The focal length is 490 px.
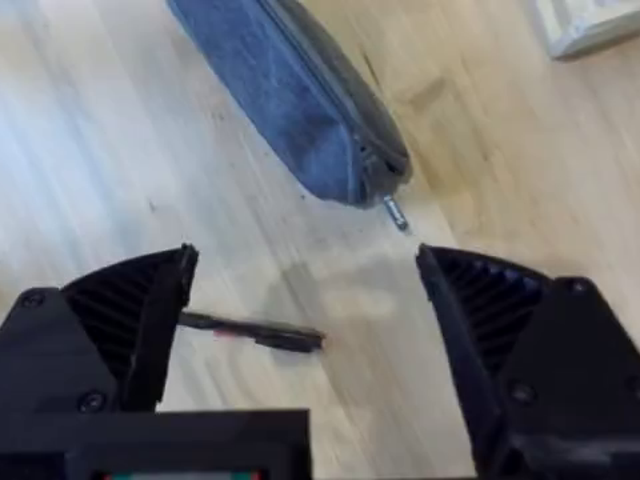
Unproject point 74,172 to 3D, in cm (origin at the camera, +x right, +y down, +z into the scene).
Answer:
(-21.3, -5.9, 41.6)

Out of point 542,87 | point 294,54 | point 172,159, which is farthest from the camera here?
point 172,159

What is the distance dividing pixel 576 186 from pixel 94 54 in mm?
409

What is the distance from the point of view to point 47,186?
0.419m

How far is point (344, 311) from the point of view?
393mm

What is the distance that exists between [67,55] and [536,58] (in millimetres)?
388

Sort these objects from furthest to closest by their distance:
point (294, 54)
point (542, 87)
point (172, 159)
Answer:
point (172, 159) > point (542, 87) > point (294, 54)

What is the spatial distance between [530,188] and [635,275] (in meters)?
0.100

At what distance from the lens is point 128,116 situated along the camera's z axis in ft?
1.345

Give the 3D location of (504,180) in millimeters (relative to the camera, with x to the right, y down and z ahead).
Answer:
(142, -46, 380)

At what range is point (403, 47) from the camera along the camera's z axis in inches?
15.17

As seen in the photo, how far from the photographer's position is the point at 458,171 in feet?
1.256

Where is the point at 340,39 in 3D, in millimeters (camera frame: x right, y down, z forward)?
(16, -161, 390)

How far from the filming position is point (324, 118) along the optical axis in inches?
12.24

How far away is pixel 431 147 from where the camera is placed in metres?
0.384

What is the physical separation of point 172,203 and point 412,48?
232mm

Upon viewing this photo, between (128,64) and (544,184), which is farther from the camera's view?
(128,64)

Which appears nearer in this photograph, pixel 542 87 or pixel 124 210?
pixel 542 87

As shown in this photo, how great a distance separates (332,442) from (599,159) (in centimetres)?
30.1

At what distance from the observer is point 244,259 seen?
401mm

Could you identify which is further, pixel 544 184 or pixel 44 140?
pixel 44 140

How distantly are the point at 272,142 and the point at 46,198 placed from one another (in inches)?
8.49

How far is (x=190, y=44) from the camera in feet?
1.323
